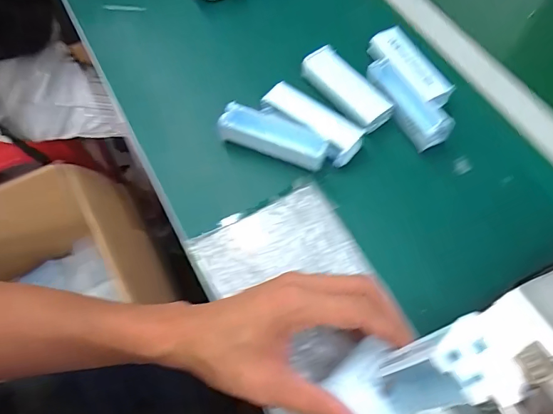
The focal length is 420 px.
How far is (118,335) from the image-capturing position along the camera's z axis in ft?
1.013

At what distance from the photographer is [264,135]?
1.282ft

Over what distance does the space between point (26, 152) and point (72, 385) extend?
479 millimetres

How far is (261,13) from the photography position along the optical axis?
530 mm

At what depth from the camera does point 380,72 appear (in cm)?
42.5

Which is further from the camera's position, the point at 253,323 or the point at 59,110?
the point at 59,110

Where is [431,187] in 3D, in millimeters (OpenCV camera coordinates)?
(155, -21, 414)

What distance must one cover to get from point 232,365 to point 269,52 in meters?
0.453

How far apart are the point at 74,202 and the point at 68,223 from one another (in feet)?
0.209

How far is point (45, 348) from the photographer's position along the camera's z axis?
1.050 ft

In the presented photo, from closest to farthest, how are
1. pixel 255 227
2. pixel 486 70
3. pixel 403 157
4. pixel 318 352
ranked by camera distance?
pixel 318 352
pixel 255 227
pixel 403 157
pixel 486 70

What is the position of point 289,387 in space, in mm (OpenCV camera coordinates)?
(8, 109, 264)

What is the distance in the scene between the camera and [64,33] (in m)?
0.813

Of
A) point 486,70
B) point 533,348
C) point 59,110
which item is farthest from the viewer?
point 59,110

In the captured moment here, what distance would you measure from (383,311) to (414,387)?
1.85 inches

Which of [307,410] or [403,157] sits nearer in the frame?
[307,410]

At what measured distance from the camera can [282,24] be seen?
1.818 feet

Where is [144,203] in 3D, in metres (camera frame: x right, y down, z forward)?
(-0.320, -0.011, 1.034)

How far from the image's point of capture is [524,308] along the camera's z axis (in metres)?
0.267

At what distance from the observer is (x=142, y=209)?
1044mm

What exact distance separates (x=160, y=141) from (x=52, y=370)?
0.514m

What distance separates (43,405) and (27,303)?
0.137 metres
